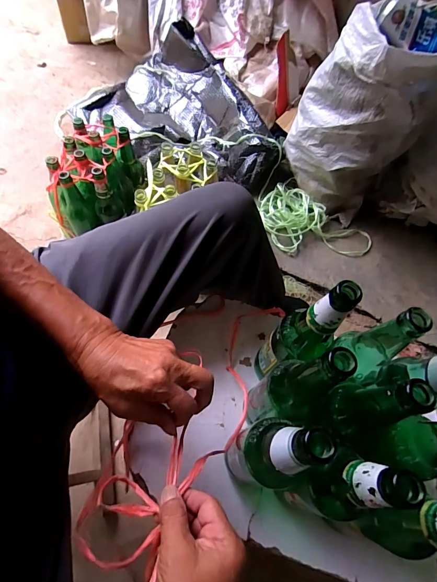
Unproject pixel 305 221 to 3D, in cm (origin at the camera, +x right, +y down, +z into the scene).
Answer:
(25.9, -20.7, 98.6)

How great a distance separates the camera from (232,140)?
104.4cm

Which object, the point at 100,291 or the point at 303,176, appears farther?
the point at 303,176

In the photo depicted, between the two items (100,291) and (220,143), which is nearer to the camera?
(100,291)

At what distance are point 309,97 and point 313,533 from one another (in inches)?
36.78

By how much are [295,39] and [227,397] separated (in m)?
1.248

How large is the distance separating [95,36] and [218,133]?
58.3 cm

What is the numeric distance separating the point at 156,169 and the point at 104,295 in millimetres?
414

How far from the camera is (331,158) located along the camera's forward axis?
88.8 cm

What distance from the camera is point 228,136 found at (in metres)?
1.051

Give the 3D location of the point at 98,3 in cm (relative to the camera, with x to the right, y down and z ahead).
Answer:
(-40.0, -95.8, 110.0)

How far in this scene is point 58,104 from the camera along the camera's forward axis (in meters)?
1.125

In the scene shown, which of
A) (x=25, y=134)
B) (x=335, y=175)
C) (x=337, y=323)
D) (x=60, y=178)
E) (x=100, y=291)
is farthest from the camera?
(x=25, y=134)

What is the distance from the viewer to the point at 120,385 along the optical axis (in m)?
0.316

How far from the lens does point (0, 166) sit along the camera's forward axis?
3.259ft

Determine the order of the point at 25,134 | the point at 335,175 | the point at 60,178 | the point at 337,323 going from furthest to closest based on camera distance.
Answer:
1. the point at 25,134
2. the point at 335,175
3. the point at 60,178
4. the point at 337,323

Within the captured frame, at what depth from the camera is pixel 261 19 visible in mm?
1115

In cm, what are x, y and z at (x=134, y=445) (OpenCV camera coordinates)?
(-11.5, 21.2, 45.2)

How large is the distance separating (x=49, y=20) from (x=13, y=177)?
2.670ft

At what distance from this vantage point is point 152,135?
1065mm

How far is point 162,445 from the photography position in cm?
46.2

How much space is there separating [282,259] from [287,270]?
0.041m

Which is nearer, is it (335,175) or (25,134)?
(335,175)
